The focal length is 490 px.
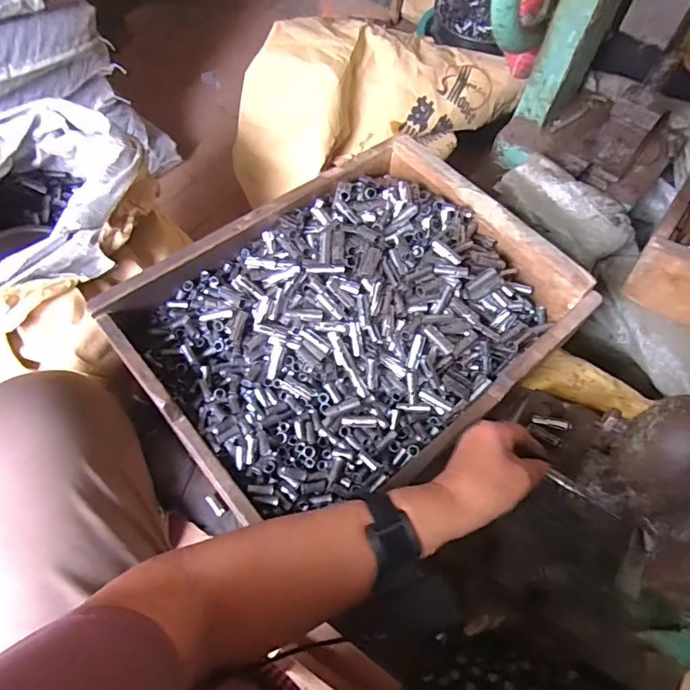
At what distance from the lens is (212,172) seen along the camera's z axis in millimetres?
1241

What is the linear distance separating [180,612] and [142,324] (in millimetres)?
340

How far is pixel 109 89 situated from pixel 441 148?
0.730 m

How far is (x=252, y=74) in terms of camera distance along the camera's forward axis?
0.845 meters

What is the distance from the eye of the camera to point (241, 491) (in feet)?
1.555

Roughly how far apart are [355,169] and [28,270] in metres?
0.400

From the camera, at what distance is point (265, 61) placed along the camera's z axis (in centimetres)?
83.5

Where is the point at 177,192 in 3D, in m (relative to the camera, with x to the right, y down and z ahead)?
(-0.415, -0.377, 1.207)

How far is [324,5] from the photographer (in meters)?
1.451

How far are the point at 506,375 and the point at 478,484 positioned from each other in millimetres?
145

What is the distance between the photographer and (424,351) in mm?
548

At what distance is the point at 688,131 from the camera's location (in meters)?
0.772

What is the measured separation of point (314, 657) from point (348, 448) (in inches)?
16.90

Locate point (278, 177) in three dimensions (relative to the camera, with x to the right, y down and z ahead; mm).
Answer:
(-124, -312, 907)

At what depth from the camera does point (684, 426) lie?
1.030ft

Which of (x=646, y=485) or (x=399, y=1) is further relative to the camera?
(x=399, y=1)

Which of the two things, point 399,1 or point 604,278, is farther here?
point 399,1

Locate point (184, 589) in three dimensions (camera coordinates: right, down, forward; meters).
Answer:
(-0.101, 0.154, 0.316)

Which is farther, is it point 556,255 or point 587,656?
point 556,255

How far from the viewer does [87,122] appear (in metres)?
0.685

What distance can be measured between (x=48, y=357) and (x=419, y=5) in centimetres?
141.4

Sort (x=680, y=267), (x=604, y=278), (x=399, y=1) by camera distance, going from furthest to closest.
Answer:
(x=399, y=1) > (x=604, y=278) > (x=680, y=267)

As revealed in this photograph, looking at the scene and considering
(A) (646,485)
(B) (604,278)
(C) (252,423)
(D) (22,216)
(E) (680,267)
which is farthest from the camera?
(D) (22,216)
